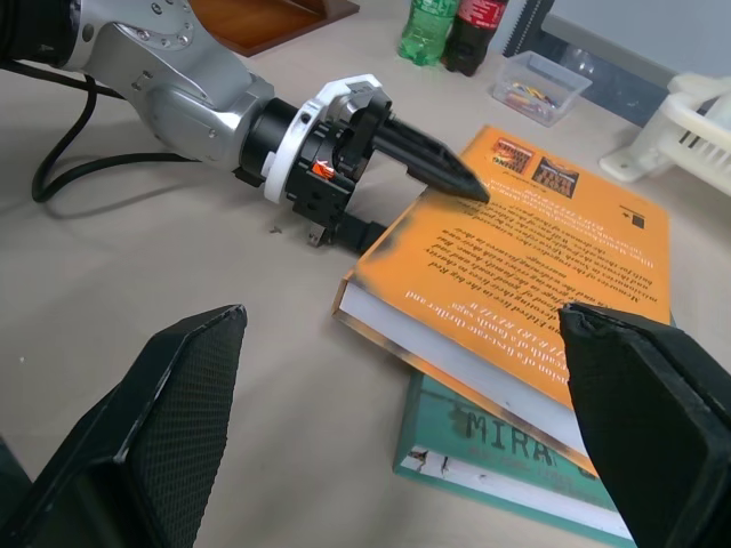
* **nearer to lens (pixel (x=89, y=262) / pixel (x=207, y=493)):** pixel (x=207, y=493)
* **direct distance pixel (x=89, y=262)–pixel (x=406, y=281):** 178 millimeters
* **depth at pixel (x=122, y=420):** 59 millimeters
* **distance from camera to pixel (x=535, y=531):** 210 millimeters
* **distance pixel (x=207, y=493) to pixel (x=368, y=136):** 201 millimeters
* **pixel (x=406, y=281) observed depth:** 218 millimeters
